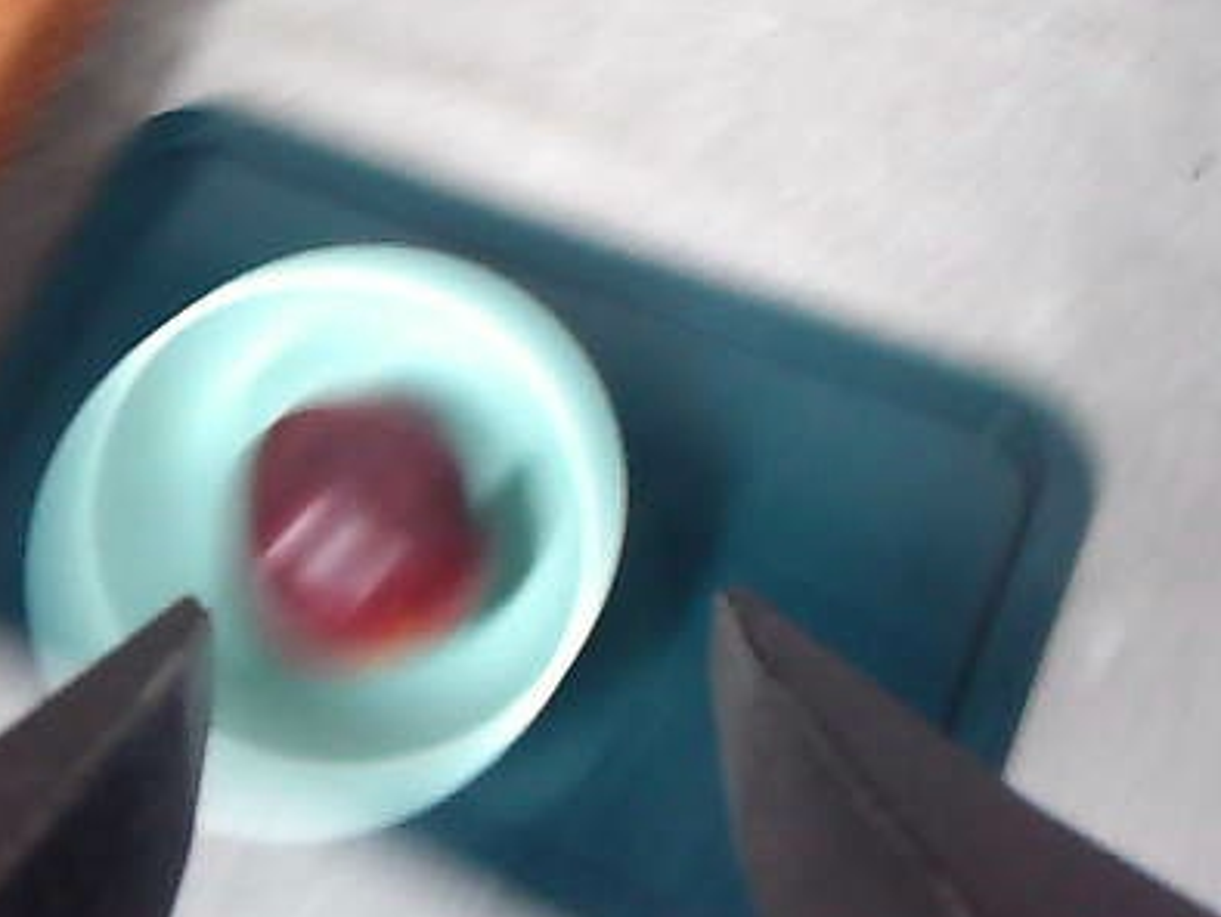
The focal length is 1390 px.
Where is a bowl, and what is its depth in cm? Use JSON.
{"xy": [317, 757], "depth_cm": 28.7}
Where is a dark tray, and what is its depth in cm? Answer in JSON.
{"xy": [881, 487], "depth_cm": 32.8}
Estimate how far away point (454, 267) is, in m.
0.369
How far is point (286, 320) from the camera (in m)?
0.324
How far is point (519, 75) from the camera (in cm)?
38.7
